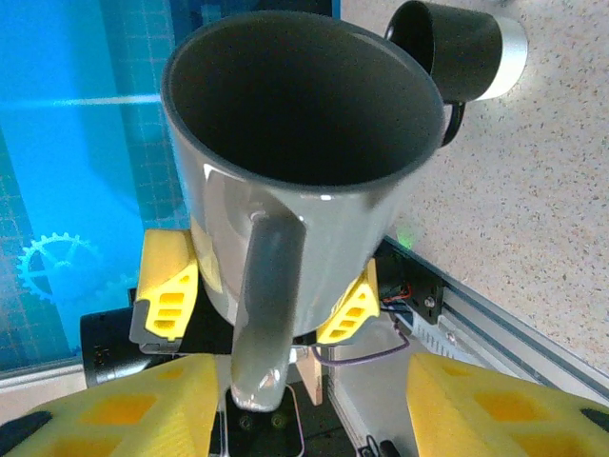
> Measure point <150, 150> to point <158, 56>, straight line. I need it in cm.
Close to 16.7 cm.
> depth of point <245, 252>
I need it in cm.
The depth is 11.3 cm.
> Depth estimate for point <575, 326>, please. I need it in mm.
The depth is 312 mm.
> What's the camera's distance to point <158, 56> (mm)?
Looks like 656 mm.
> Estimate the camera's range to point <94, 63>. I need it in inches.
Roughly 24.8 in from the viewpoint.
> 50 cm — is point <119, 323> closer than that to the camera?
yes
